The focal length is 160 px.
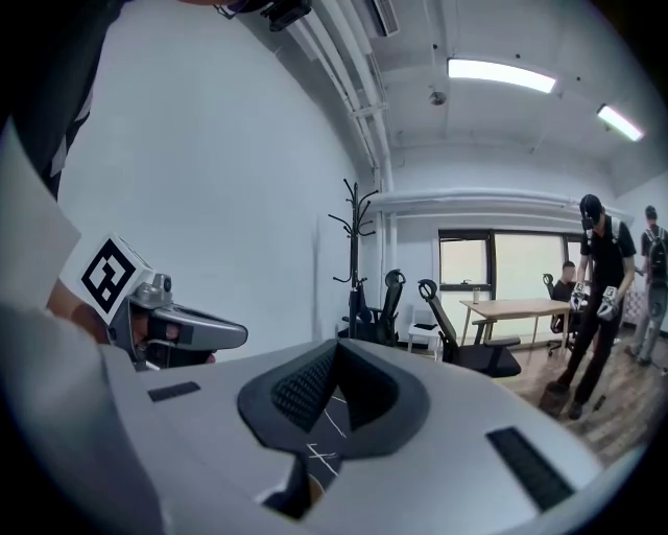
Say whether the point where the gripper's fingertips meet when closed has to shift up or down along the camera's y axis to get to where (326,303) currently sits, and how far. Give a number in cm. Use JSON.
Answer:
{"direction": "down", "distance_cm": 31.6}

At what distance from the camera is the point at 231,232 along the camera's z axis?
1.982 feet

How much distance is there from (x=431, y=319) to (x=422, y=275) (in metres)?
0.633

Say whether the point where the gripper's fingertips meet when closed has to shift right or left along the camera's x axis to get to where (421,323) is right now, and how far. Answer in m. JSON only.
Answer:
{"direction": "right", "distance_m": 1.156}

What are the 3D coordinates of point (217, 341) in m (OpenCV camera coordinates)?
(-0.126, 0.081, 0.129)

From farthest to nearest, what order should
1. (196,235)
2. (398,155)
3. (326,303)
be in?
(398,155)
(326,303)
(196,235)

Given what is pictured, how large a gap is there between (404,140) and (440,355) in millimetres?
3273

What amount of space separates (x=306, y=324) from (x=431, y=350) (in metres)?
1.957

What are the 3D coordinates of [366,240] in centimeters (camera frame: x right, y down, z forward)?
(43.0, -34.1, 234.9)

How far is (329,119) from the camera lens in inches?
56.78

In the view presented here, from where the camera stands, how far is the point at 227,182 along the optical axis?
566mm

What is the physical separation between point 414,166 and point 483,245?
5.464ft

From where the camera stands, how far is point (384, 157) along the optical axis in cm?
192.6

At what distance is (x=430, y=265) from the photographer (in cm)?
205.8

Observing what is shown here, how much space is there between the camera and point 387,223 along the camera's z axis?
87.30 inches

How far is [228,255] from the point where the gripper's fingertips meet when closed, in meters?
0.680

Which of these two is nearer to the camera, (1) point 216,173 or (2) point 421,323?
(1) point 216,173

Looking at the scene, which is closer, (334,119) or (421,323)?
(334,119)

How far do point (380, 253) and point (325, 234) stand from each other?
41.44 inches

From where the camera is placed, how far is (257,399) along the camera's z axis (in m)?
0.043

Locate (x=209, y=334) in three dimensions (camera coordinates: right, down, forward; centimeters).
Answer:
(-13.1, 7.3, 12.4)

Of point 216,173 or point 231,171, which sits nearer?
point 216,173

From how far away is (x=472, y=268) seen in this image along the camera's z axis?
2.048 m

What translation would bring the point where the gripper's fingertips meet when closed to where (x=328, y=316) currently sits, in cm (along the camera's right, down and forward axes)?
(-9.1, 44.8, 133.5)

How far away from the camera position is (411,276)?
2.143 metres

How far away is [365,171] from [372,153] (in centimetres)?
41.8

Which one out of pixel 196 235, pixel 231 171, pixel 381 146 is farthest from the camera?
pixel 381 146
